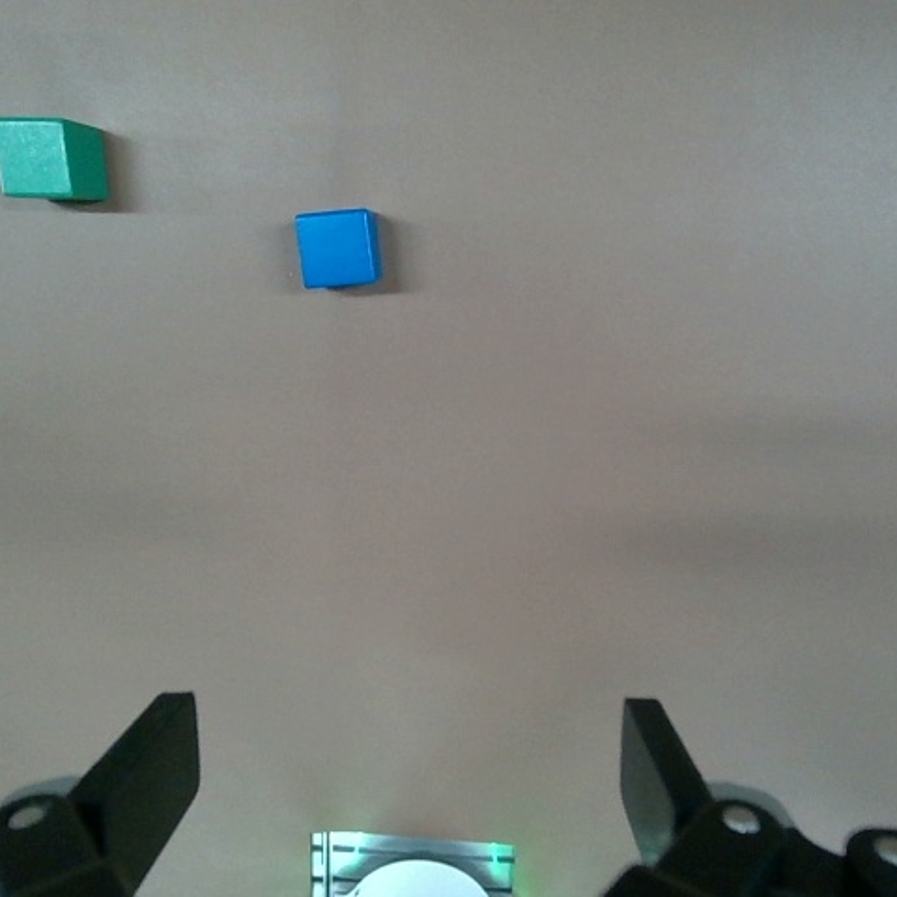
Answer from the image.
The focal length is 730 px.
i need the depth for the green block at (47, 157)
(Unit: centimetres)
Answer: 48 cm
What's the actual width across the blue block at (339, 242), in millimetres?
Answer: 53 mm
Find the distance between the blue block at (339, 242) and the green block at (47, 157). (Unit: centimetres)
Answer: 20 cm
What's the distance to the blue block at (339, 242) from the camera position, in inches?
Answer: 19 in
